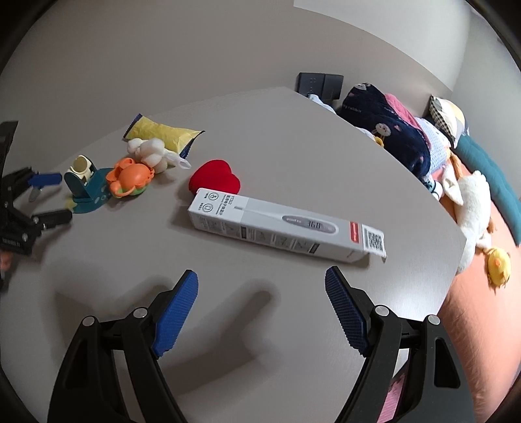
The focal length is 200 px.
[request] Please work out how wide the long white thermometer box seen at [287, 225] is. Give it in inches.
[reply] About 1.4 inches.
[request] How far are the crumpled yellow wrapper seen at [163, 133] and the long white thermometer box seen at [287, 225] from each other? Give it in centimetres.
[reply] About 19.8 centimetres.
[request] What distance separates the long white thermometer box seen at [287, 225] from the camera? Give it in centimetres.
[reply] About 14.7 centimetres.
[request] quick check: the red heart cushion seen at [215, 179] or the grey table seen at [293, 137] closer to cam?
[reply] The red heart cushion.
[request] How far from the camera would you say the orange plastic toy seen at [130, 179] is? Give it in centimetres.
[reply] About 16.7 centimetres.
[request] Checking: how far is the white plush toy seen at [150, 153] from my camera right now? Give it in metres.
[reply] About 0.181 metres.
